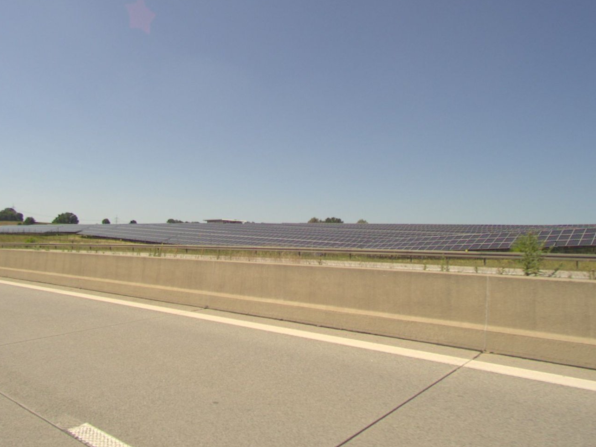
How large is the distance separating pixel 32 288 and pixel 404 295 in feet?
33.5

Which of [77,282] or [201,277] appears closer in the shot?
[201,277]

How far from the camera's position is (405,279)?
21.2ft

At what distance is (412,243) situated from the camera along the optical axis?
206 feet

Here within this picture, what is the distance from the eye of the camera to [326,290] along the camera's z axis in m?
7.16

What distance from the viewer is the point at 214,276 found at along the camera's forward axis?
8.73 meters

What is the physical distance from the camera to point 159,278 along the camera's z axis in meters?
9.74

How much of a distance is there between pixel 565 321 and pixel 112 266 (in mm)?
9347

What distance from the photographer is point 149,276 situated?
994cm

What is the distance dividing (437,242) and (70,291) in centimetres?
5441

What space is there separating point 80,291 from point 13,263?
5052mm

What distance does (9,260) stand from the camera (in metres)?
14.8

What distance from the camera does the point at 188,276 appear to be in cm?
920

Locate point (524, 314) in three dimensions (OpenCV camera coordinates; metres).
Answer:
(2.60, 1.03, 5.58)

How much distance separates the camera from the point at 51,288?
39.8ft

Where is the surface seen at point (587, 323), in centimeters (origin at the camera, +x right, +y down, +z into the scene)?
(308, 104, 521)

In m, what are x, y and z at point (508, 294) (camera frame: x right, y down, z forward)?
(2.48, 0.81, 5.70)

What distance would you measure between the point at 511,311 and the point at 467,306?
518mm

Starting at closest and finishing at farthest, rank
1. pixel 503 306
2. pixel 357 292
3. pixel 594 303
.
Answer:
pixel 594 303
pixel 503 306
pixel 357 292

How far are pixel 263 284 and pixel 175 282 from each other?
96.0 inches

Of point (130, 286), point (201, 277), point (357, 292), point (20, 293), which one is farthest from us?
point (20, 293)

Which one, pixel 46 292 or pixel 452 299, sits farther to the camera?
pixel 46 292

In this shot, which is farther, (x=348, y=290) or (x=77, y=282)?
(x=77, y=282)
